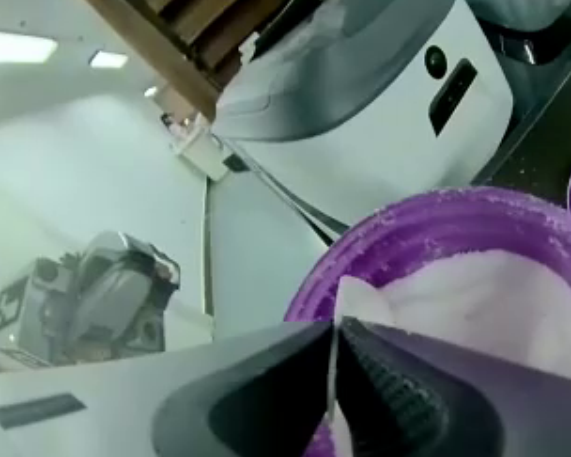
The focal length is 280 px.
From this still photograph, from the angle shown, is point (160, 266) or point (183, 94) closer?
point (160, 266)

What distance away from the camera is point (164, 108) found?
184.58 inches

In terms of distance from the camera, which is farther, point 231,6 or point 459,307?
point 231,6

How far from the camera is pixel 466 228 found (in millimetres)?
142

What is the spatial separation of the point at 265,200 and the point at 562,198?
8.287 ft

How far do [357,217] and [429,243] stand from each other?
1.157 ft

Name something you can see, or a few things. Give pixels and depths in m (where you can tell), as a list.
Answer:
- tub [455, 215]: 0.138 m
- scoop [348, 303]

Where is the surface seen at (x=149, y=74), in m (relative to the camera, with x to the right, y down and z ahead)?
(-2.443, -2.524, 4.341)

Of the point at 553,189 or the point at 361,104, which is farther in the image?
the point at 361,104

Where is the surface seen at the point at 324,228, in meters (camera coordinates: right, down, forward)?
(0.090, 0.001, 0.672)

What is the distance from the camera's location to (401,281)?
18.8cm

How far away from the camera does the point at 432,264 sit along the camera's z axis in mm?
175

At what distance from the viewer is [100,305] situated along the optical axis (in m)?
0.189

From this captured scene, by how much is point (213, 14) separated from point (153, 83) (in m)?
4.077

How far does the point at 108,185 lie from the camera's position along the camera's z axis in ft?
9.222

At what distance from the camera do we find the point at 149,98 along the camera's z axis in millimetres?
4628

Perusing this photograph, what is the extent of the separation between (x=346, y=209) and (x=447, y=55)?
1.074 feet

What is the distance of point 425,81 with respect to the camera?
0.360 m
